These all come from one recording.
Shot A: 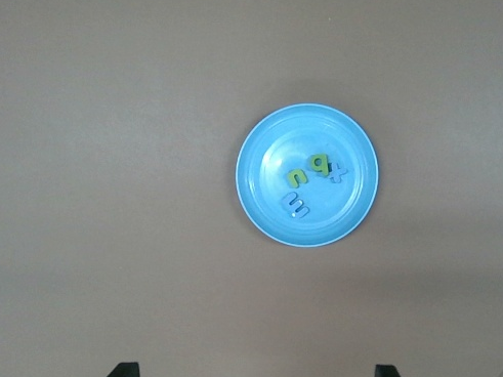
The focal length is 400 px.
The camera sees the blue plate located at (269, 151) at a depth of 0.571 meters.
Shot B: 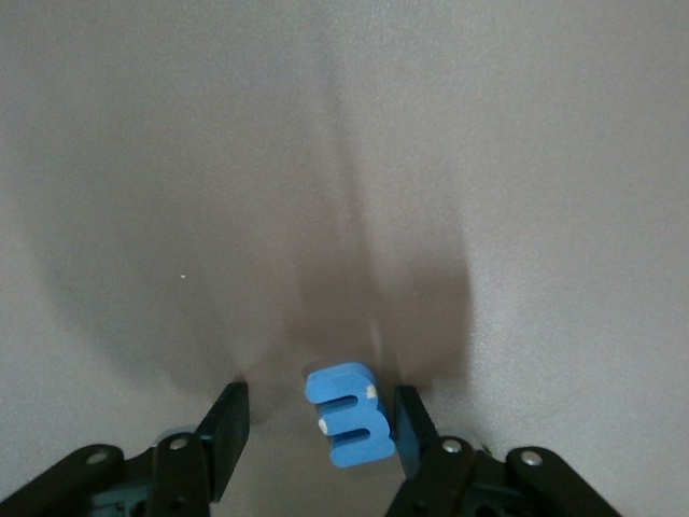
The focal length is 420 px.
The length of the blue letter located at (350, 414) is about 0.037 meters.
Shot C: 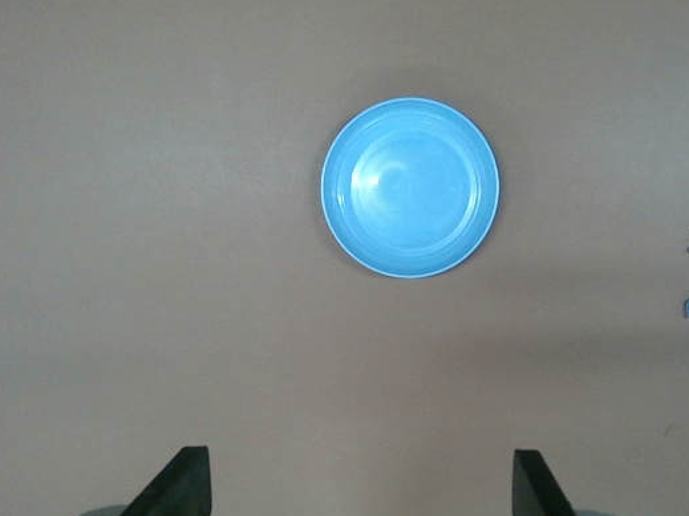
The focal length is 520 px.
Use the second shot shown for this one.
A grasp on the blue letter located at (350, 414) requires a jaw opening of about 0.023 meters.
